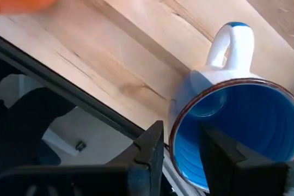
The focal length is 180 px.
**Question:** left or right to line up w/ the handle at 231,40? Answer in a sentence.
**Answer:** To bring the tool in line with the handle at 231,40, nudge it right.

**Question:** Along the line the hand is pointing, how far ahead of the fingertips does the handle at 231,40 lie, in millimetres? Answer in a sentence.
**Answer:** Only counting the approach direction, the handle at 231,40 is forward of the fingertip plane by 29 millimetres.

